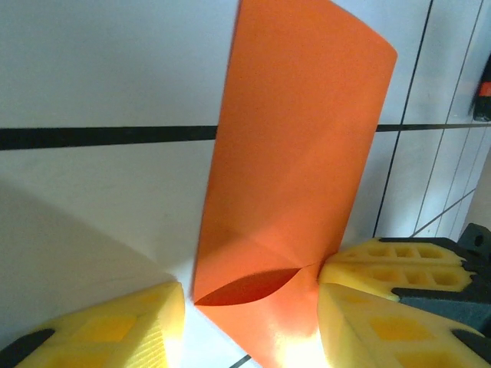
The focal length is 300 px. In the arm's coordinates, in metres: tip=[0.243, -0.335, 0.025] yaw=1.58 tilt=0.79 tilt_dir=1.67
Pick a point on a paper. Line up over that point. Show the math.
Paper: at (299, 153)
Going straight down, the gripper lands at: (217, 274)
Gap right in the image: about 0.041 m
Gap up in the image: about 0.034 m
Image right, in the arm's axes = (cos(yaw), sin(yaw)) = (cos(1.58), sin(1.58)) = (-0.009, 1.000)
Image up, in the arm's axes = (-sin(yaw), cos(yaw)) = (-1.000, -0.009)
Move = gap right * image right + gap up * image up = 0.041 * (-0.009, 1.000) + 0.034 * (-1.000, -0.009) = (-0.034, 0.041) m
Goal = tip + move = (0.243, -0.335) + (-0.034, 0.041) = (0.209, -0.294) m
Distance to move = sqrt((-0.034)^2 + 0.041^2) = 0.053 m
Lined up already (within 0.02 m)? 0.053 >= 0.02, so no
